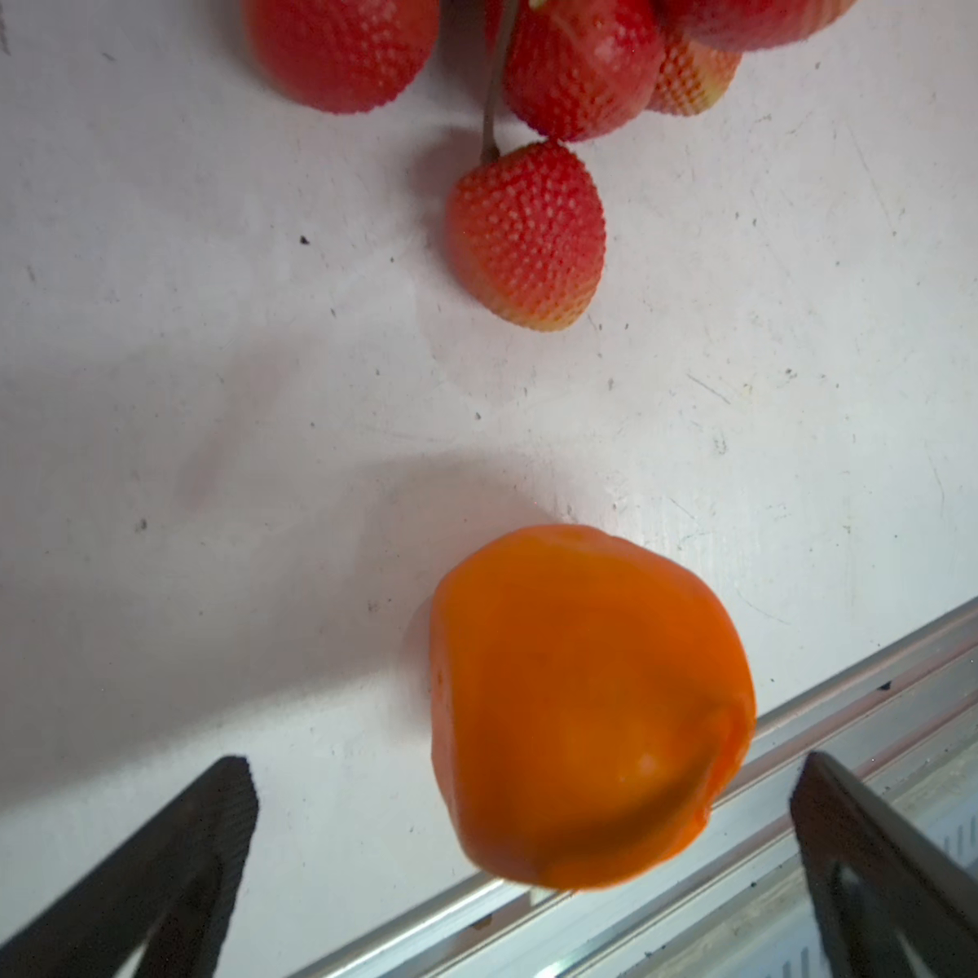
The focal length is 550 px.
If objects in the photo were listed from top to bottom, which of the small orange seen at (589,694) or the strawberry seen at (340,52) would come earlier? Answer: The strawberry
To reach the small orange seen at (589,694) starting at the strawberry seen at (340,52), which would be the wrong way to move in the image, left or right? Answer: Left
